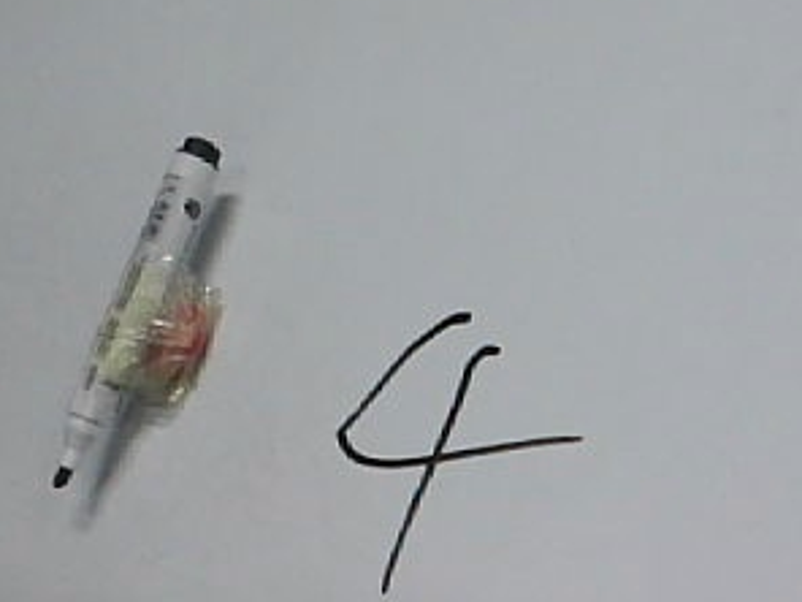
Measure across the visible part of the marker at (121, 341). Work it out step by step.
Physical size ~ 13.2 cm
Edges: (60, 485), (207, 141)
Size in pixels = sqrt((207 - 60)**2 + (485 - 141)**2) = 374 px
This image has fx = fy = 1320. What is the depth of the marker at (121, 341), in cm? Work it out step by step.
Depth = focal length * physical size / size in pixels = 1320 * 13.2 / 374 = 46.6 cm
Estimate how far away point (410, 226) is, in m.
0.430
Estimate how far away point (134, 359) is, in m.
0.459
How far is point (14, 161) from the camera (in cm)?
56.9
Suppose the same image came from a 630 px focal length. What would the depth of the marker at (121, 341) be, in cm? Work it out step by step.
Depth = focal length * physical size / size in pixels = 630 * 13.2 / 374 = 22.2 cm
